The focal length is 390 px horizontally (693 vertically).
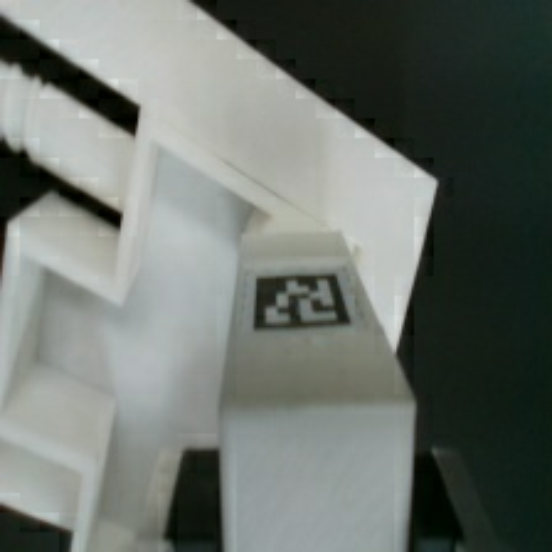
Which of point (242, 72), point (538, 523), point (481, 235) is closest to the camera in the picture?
point (242, 72)

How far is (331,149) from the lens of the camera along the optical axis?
0.12m

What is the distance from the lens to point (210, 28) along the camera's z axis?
4.41 inches

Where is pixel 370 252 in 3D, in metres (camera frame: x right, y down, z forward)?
(0.030, -0.004, 0.129)

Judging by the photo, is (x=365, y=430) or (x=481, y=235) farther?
(x=481, y=235)

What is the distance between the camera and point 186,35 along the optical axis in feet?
0.37

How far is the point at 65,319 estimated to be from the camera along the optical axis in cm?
14.9

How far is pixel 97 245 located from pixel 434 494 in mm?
113

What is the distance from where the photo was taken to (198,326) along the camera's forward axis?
6.14 inches

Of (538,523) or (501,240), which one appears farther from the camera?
(538,523)

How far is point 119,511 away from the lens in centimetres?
16.4

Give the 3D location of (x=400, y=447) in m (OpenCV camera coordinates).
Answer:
(0.020, 0.016, 0.064)

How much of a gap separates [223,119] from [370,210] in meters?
0.05

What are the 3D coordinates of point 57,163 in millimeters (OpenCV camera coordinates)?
(-70, -19, 124)

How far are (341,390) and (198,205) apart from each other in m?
0.10

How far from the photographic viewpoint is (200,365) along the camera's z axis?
0.521ft

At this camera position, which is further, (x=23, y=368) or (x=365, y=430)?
(x=23, y=368)

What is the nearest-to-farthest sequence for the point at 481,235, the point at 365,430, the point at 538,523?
the point at 365,430
the point at 481,235
the point at 538,523

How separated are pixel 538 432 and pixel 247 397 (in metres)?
0.18

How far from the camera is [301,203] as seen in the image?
0.12m

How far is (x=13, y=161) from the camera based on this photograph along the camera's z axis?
0.455 ft

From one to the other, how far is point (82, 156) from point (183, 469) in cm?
7.7
